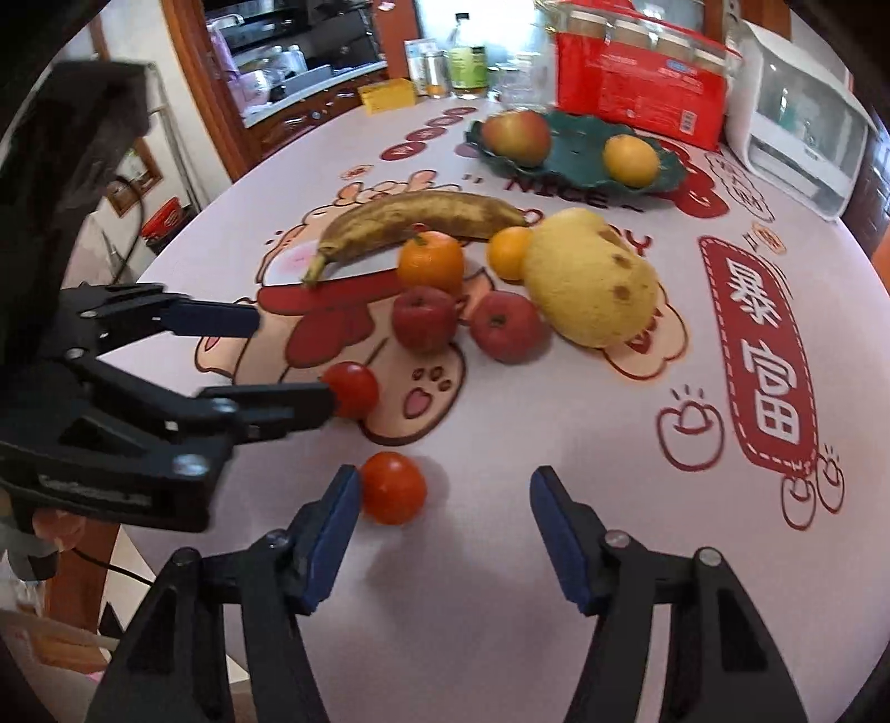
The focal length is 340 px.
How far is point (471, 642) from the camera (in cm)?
10.7
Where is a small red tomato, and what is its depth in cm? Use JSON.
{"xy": [352, 390], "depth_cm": 14.9}
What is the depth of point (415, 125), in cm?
40.4
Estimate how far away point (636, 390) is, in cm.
15.3
